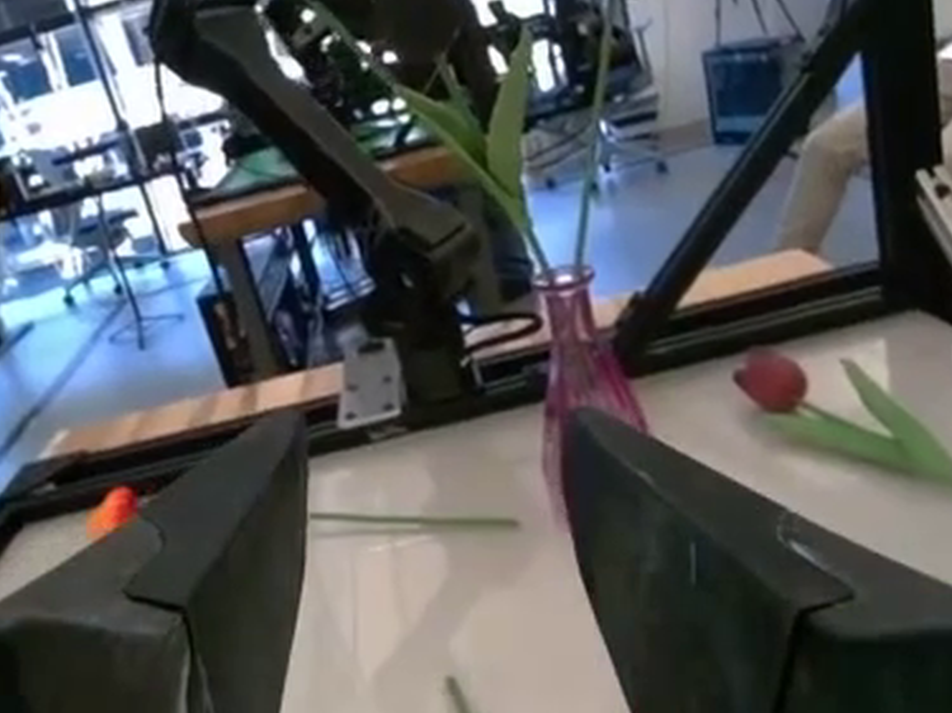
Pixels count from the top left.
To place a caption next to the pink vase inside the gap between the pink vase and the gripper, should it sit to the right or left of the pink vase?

left

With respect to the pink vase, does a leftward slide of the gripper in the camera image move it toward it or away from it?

away from it

